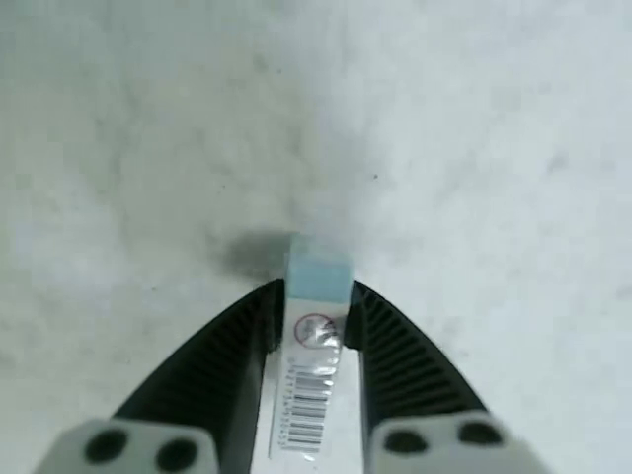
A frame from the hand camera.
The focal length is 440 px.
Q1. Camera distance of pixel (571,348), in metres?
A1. Around 0.170 metres.

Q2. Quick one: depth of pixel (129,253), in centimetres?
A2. Close to 14.8 centimetres.

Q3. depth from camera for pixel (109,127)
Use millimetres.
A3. Around 132 millimetres.

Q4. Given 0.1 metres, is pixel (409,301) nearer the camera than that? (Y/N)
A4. N

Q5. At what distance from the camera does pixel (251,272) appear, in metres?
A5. Somewhere near 0.154 metres.

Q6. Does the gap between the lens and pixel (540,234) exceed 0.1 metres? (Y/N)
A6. Y

